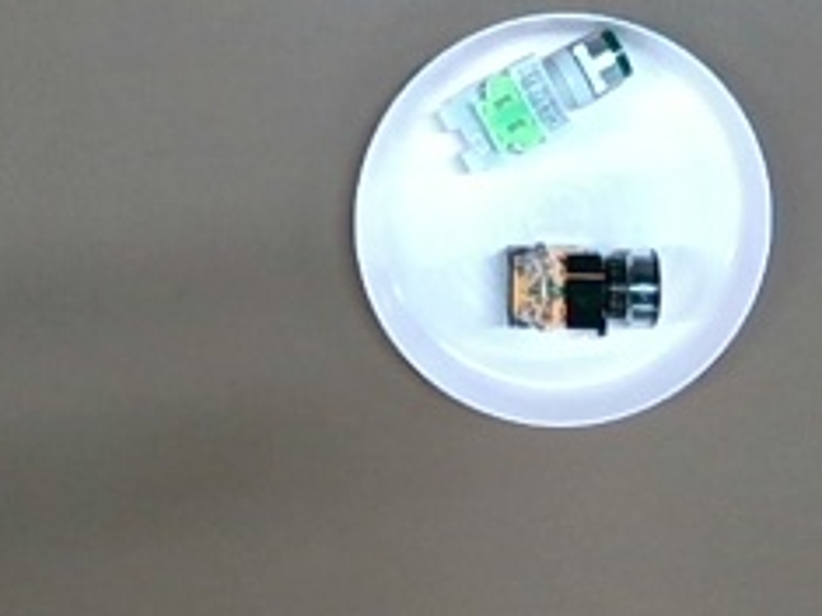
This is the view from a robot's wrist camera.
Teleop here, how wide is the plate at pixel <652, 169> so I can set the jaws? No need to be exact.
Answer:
I'd say 18cm.
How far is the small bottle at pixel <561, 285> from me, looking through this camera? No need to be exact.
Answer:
The depth is 59cm.
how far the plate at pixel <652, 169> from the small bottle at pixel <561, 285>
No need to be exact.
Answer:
They're about 7cm apart.
